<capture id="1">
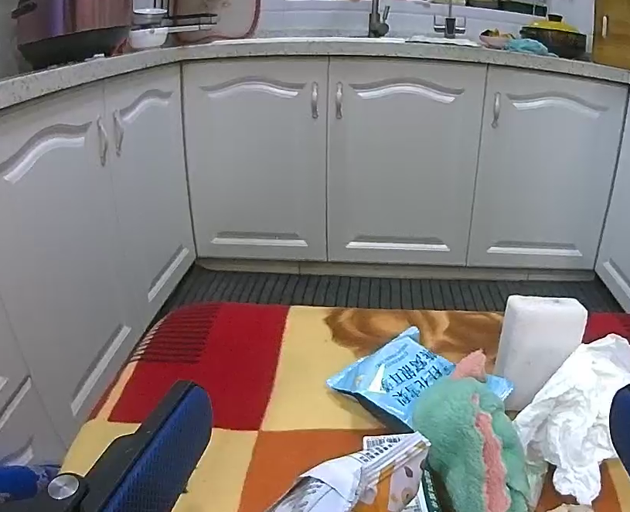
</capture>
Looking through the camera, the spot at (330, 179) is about 144.2 centimetres away.
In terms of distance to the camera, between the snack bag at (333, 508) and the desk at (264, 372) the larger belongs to the desk.
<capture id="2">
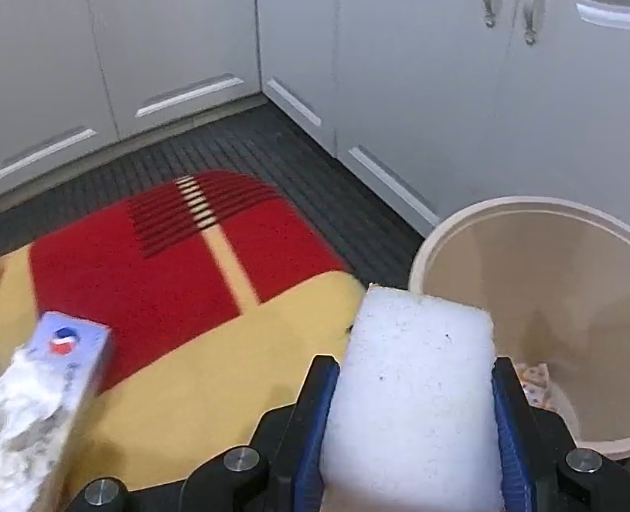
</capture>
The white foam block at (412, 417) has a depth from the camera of 9.4 centimetres.
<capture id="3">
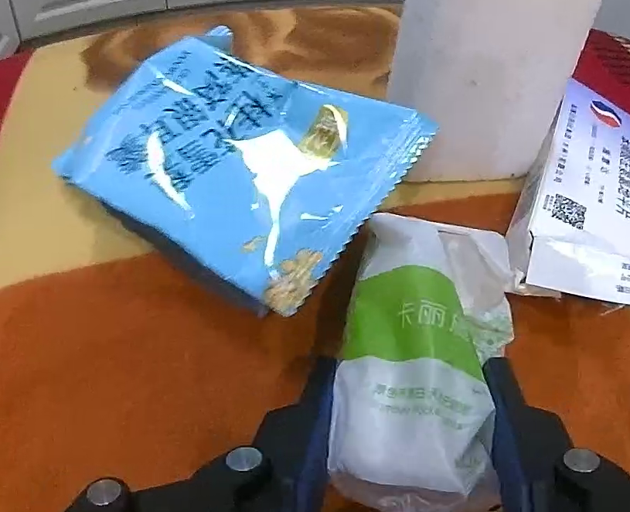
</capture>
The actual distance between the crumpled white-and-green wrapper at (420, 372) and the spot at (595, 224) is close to 8.8 centimetres.
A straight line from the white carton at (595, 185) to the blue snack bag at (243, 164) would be 12.1 centimetres long.
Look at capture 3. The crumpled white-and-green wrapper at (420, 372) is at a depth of 9.7 centimetres.
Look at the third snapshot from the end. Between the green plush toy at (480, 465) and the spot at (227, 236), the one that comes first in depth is the green plush toy at (480, 465).
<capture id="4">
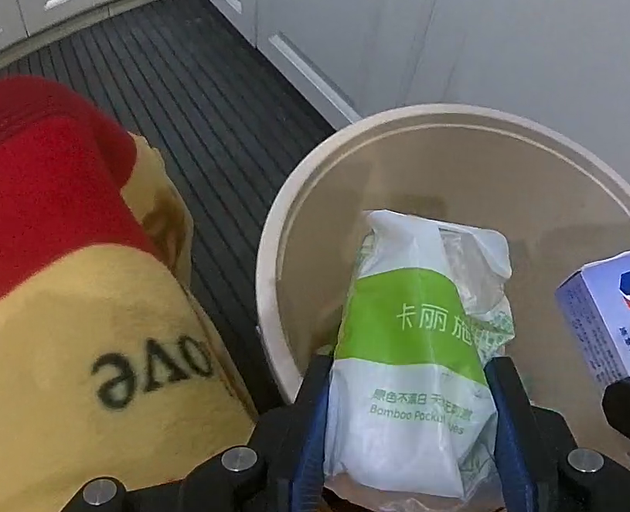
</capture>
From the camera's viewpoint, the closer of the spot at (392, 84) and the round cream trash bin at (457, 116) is the round cream trash bin at (457, 116).
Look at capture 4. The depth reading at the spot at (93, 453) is 11.9 centimetres.
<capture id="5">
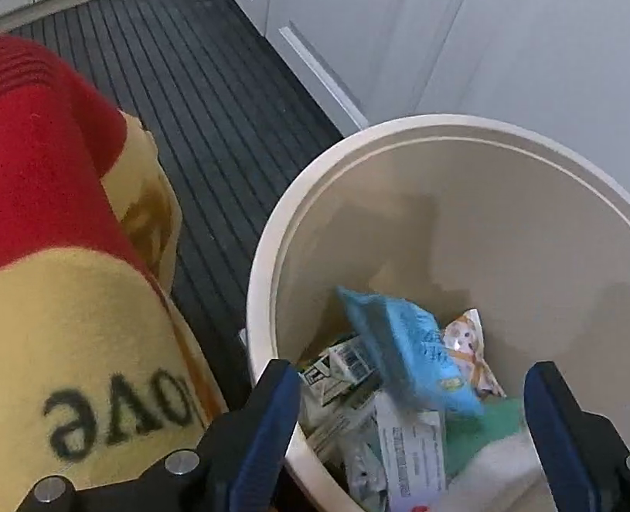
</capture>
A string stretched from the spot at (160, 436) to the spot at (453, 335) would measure 34.2 centimetres.
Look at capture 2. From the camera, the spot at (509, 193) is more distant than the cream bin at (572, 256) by 23.6 centimetres.
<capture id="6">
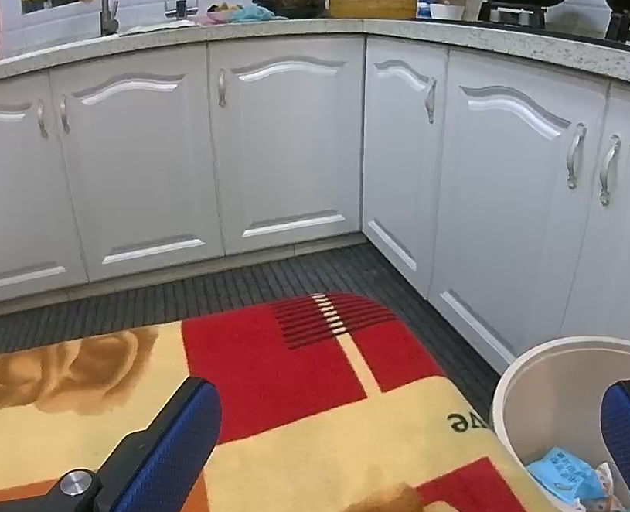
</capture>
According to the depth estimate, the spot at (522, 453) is 50.2 centimetres from the camera.
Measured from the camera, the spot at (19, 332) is 125.5 centimetres away.
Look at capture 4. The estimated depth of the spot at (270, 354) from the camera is 20.6 centimetres.
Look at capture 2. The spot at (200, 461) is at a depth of 20.4 centimetres.
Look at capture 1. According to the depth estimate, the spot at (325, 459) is 31.0 centimetres from the camera.
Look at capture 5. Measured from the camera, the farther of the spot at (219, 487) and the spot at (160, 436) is the spot at (160, 436).
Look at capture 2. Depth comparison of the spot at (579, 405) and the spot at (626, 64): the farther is the spot at (579, 405).
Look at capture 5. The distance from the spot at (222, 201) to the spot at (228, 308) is 18.5 centimetres.
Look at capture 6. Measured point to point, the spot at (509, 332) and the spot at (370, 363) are 64.1 centimetres apart.
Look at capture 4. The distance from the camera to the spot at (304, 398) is 10.0 centimetres.
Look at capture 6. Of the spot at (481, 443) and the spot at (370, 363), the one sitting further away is the spot at (370, 363).
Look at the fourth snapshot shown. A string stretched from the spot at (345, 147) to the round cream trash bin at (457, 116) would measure 8.4 centimetres.
